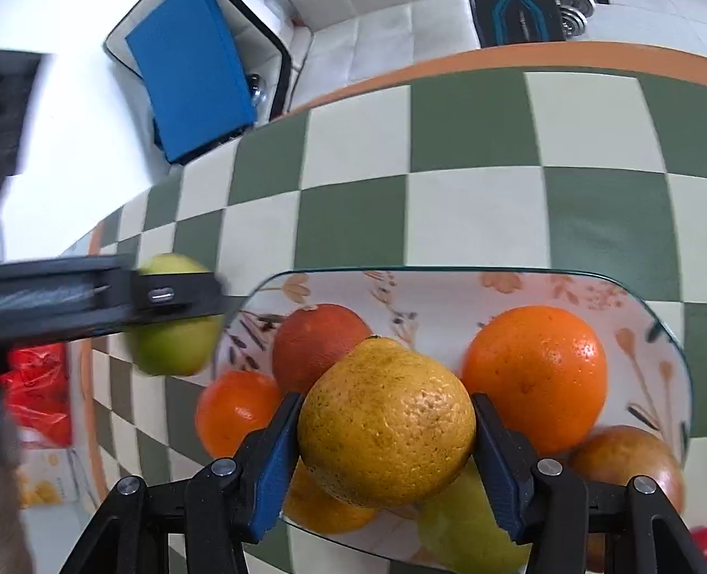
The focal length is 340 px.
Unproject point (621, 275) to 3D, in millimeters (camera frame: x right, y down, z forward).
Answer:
(137, -9, 137)

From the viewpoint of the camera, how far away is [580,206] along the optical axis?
151 millimetres

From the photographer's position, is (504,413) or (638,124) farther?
(638,124)

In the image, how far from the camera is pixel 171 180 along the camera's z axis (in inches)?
13.04

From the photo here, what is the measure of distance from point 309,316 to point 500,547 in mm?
129

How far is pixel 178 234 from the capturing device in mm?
306

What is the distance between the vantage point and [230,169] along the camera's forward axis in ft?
0.919

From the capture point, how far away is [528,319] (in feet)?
0.383

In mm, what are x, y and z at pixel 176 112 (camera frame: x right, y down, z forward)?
(-463, -453, 716)

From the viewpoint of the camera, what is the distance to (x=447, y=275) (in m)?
0.155

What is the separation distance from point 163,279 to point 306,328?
0.066 metres

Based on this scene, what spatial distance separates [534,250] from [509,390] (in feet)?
0.282

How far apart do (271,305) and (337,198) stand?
8.1 centimetres

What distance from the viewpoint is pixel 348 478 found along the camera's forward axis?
0.081 meters

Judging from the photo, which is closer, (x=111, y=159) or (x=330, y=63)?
(x=330, y=63)

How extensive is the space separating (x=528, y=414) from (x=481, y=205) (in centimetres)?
11.7

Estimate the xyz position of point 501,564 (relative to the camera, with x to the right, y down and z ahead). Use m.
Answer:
(0.056, 0.108, 0.091)

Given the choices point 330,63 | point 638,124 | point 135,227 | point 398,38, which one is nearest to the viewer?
point 638,124

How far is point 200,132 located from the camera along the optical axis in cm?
73.9

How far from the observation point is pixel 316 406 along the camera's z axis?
9.4cm

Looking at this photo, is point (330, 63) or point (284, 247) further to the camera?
point (330, 63)

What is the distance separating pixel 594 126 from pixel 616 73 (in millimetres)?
57

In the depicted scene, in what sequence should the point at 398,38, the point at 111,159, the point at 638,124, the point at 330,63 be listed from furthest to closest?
the point at 111,159
the point at 330,63
the point at 398,38
the point at 638,124
